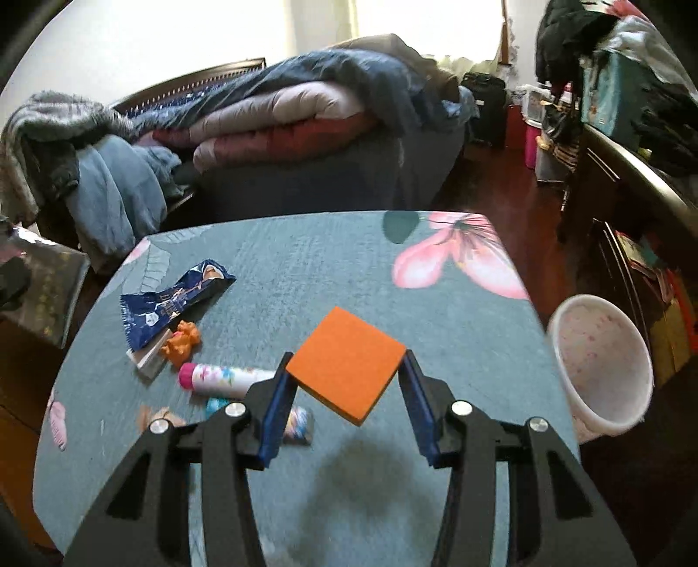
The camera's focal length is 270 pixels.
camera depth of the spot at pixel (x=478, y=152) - 196 cm
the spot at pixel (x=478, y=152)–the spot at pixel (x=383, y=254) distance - 234 cm
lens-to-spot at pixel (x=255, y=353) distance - 20 cm
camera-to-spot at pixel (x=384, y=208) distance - 60 cm
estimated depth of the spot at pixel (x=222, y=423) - 6 cm
